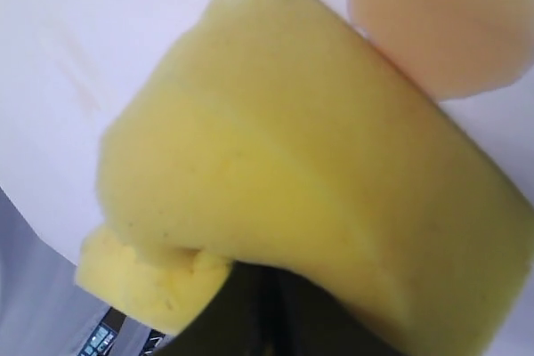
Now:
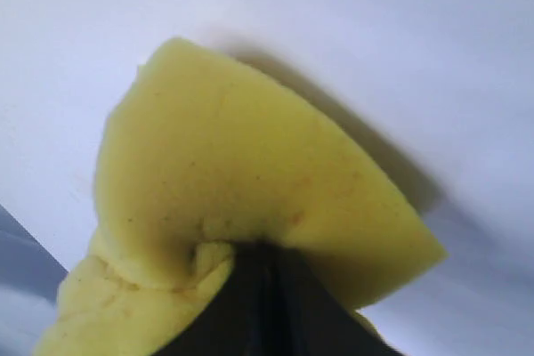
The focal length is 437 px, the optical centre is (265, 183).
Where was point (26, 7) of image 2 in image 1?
out of view
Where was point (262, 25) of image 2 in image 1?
out of view
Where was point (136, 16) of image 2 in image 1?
out of view
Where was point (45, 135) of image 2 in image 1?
out of view
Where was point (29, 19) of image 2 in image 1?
out of view
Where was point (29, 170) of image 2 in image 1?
out of view
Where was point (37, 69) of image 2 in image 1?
out of view
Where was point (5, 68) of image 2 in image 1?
out of view
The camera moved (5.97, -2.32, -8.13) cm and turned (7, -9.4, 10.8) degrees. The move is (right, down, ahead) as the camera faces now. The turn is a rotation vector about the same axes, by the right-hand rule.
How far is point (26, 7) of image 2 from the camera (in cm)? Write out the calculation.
In image 1: out of view, so can't triangulate
Depth by eye ≈ 18.0 cm
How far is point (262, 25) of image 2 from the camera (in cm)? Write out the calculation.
In image 1: out of view, so can't triangulate
Depth by eye ≈ 12.5 cm
